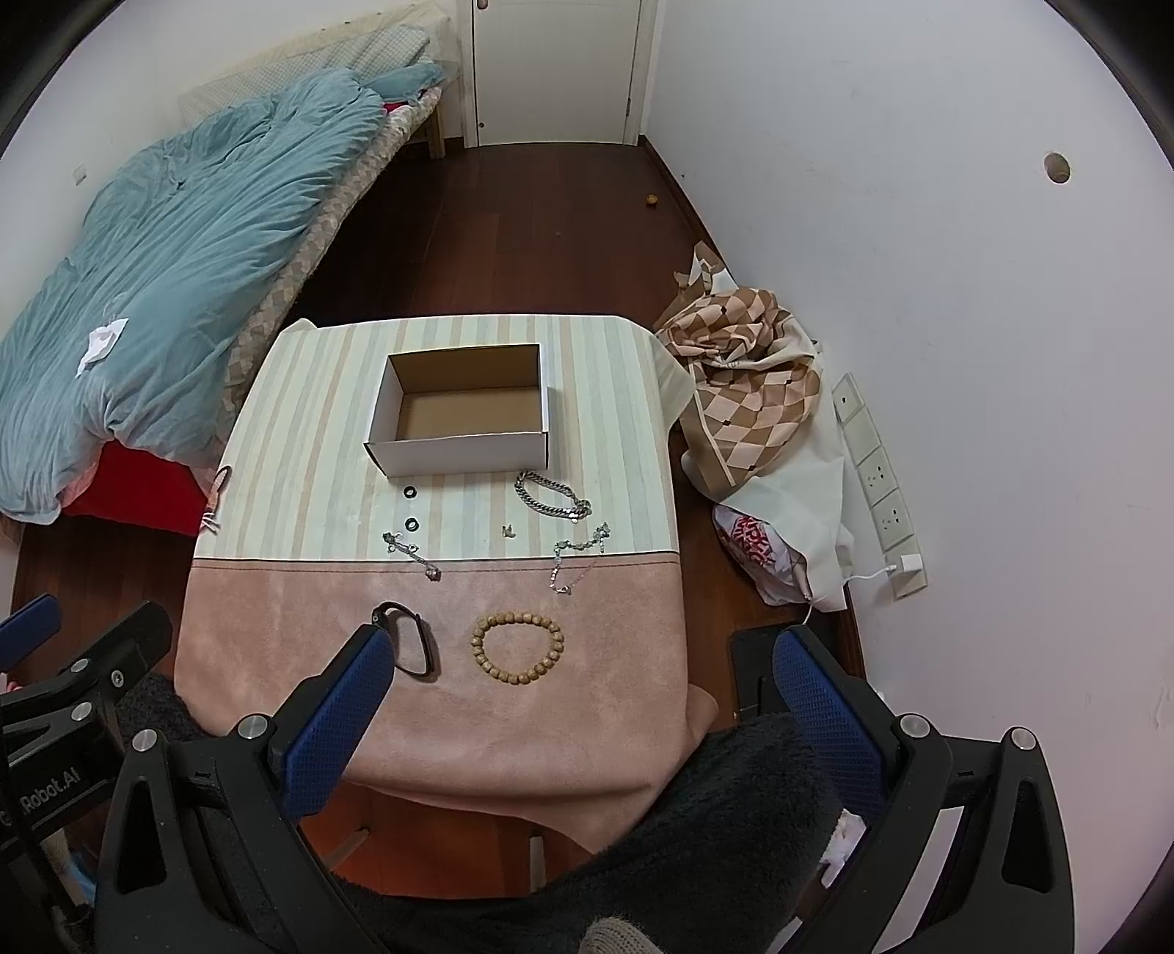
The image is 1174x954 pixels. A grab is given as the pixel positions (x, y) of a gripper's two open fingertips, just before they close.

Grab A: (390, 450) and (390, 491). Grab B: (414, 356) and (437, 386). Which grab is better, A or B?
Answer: B

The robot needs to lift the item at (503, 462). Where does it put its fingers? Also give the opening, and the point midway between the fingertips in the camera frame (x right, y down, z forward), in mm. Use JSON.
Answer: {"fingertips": [[438, 478], [442, 435]], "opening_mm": 49, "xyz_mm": [-142, -42, 432]}

